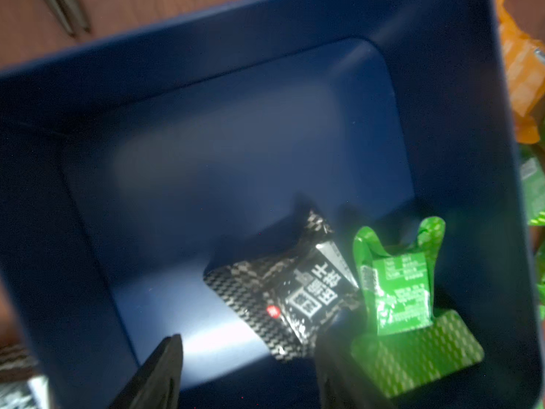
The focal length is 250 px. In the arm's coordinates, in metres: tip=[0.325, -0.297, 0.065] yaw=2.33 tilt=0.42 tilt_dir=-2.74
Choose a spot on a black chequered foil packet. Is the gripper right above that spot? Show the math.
Black chequered foil packet: at (287, 292)
Spot straight below the gripper: (242, 299)
Gap right in the image ≈ 0.022 m
Gap up in the image ≈ 0.004 m
Image right, in the arm's axes = (cos(yaw), sin(yaw)) = (cos(2.33), sin(2.33)) = (-0.688, 0.725)
Image up, in the arm's axes = (-sin(yaw), cos(yaw)) = (-0.725, -0.688)
Move = gap right × image right + gap up × image up = 0.022 × (-0.688, 0.725) + 0.004 × (-0.725, -0.688) = (-0.018, 0.013) m
Goal = tip + move = (0.325, -0.297) + (-0.018, 0.013) = (0.307, -0.284) m
Distance to move = √((-0.018)² + 0.013²) = 0.022 m
Lined up (within 0.02 m)? 0.022 ≥ 0.02, so no
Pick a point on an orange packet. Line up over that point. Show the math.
Orange packet: at (535, 70)
Spot straight below the gripper: (242, 299)
Gap right in the image ≈ 0.172 m
Gap up in the image ≈ 0.116 m
Image right, in the arm's axes = (cos(yaw), sin(yaw)) = (cos(2.33), sin(2.33)) = (-0.688, 0.725)
Image up, in the arm's axes = (-sin(yaw), cos(yaw)) = (-0.725, -0.688)
Move = gap right × image right + gap up × image up = 0.172 × (-0.688, 0.725) + 0.116 × (-0.725, -0.688) = (-0.202, 0.045) m
Goal = tip + move = (0.325, -0.297) + (-0.202, 0.045) = (0.123, -0.252) m
Distance to move = √((-0.202)² + 0.045²) = 0.207 m
Lined up to begin with (within 0.02 m)? 0.207 ≥ 0.02, so no
